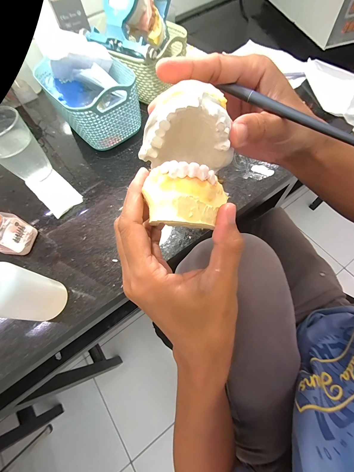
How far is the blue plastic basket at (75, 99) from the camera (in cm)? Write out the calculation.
Edge pixels: (33, 75), (135, 75)
Actual size ≈ 17.3 cm
Size in pixels = 135 - 33 = 102 px
Focal length ≈ 210 px
Distance from the camera = focal length * actual size / size in pixels = 210 * 17.3 / 102 = 35.6 cm
